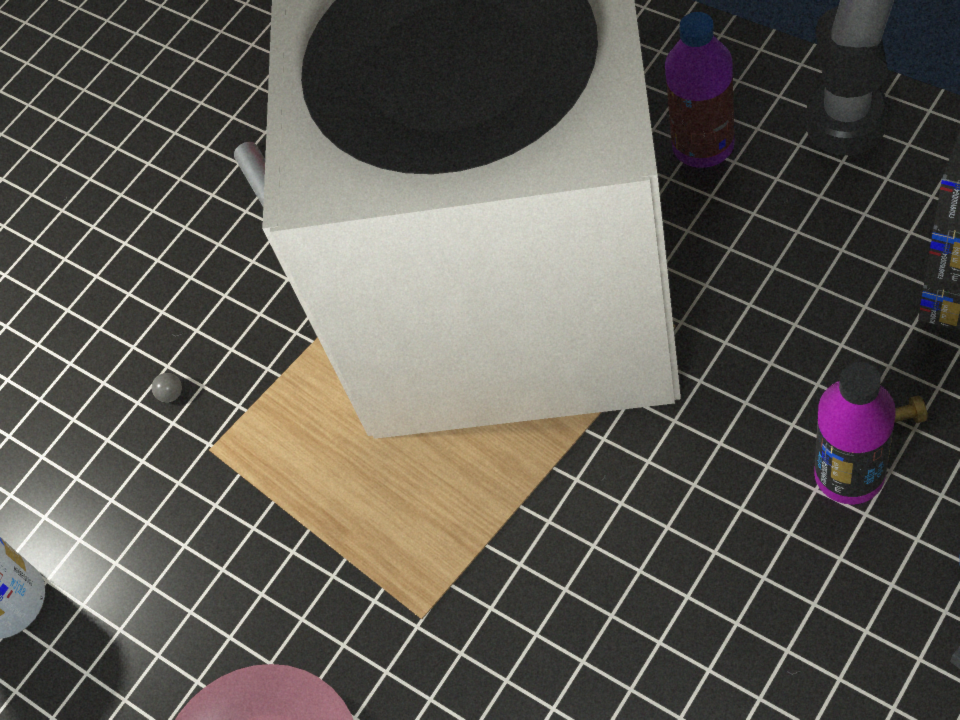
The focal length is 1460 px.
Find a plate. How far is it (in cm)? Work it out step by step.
Position in the image: (445, 78)
Edge pixels: (302, 87), (585, 87)
Size in pixels = 585 − 302 = 283 px
Physical size ≈ 21.5 cm
Distance = focal length × physical size ÷ size in pixels = 1460 × 21.5 ÷ 283 = 110.9 cm
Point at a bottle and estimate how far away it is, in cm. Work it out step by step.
Position in the image: (854, 435)
Edge pixels: (817, 428), (891, 437)
Size in pixels = √((891 − 817)² + (437 − 428)²) = 75 px
Physical size ≈ 5.7 cm
Distance = focal length × physical size ÷ size in pixels = 1460 × 5.7 ÷ 75 = 111.0 cm
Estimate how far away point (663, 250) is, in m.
1.105
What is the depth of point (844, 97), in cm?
135.9
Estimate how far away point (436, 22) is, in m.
1.128
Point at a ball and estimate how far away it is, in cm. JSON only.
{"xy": [166, 387], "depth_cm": 137.7}
